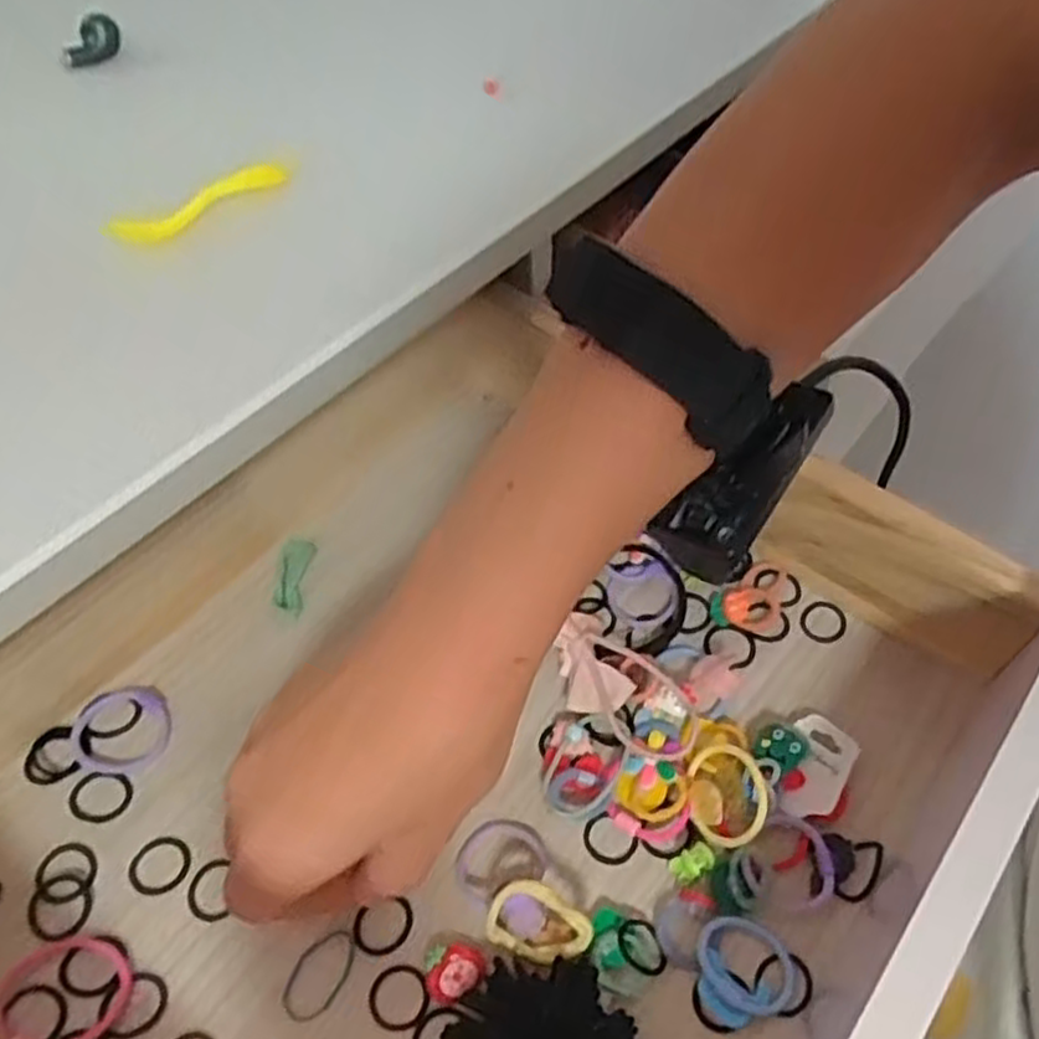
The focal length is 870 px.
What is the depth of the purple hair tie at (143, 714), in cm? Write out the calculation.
Opposite edges: (69, 731), (172, 731)
True size ~ 4.0 cm
Size in pixels = 172 - 69 = 103 px
Depth = focal length * true size / size in pixels = 870 * 4.0 / 103 = 33.8 cm
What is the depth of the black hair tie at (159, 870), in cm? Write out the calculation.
Opposite edges: (129, 865), (191, 865)
True size ~ 2.2 cm
Size in pixels = 191 - 129 = 62 px
Depth = focal length * true size / size in pixels = 870 * 2.2 / 62 = 30.9 cm
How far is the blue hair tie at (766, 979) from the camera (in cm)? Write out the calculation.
Opposite edges: (736, 916), (736, 1032)
True size ~ 4.0 cm
Size in pixels = 1032 - 916 = 116 px
Depth = focal length * true size / size in pixels = 870 * 4.0 / 116 = 30.0 cm
